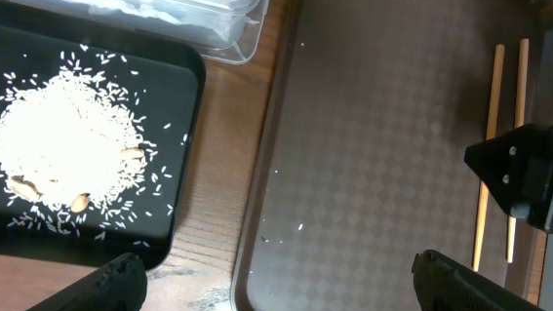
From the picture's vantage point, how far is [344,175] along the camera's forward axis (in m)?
0.312

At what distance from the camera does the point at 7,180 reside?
10.55 inches

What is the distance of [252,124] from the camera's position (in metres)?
0.301

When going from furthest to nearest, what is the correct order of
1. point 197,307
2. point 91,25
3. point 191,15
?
point 197,307
point 91,25
point 191,15

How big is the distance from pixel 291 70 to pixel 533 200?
0.215 metres

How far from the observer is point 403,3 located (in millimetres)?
325

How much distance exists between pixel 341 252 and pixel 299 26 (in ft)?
0.737

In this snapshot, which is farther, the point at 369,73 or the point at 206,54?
the point at 369,73

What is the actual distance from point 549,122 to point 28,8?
51.0 cm

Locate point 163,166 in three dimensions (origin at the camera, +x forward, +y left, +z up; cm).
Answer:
(28.7, 10.3, -1.0)

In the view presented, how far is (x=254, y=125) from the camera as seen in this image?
0.987 ft

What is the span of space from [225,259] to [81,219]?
0.131m

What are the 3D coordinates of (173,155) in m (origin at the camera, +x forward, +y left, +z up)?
(0.289, 0.094, 0.000)

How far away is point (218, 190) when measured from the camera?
0.295m

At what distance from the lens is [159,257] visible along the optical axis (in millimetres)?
277

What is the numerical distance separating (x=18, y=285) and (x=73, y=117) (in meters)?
0.151

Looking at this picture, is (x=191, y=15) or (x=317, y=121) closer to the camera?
(x=191, y=15)

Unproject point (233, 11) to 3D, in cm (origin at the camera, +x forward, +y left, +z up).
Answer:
(20.2, 2.8, 9.2)

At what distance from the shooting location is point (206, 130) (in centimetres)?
29.4

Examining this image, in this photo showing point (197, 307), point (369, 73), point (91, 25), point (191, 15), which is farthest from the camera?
point (369, 73)

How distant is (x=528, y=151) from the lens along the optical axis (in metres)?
0.211

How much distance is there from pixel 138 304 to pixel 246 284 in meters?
0.216

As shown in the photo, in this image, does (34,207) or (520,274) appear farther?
(520,274)
